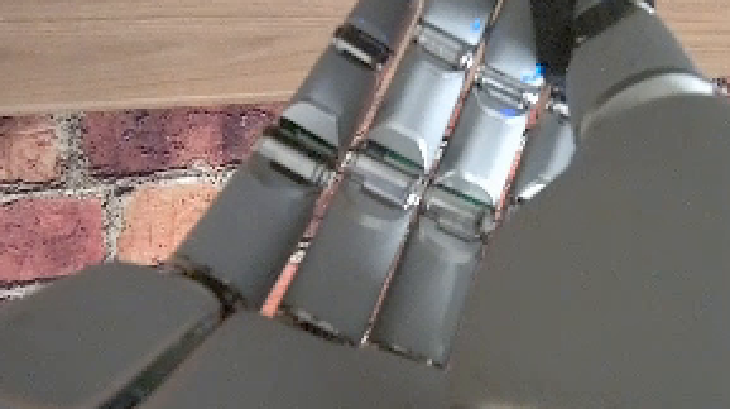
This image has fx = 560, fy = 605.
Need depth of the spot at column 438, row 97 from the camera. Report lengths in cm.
Around 11.9 centimeters.
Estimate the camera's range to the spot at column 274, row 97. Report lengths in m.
I'd say 0.471 meters.
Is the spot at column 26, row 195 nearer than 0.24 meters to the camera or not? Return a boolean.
false
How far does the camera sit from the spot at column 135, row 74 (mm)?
It's 429 millimeters away.
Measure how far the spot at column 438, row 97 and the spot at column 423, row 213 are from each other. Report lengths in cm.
Looks like 2.4 centimeters.
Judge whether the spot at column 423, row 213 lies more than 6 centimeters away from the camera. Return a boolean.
true
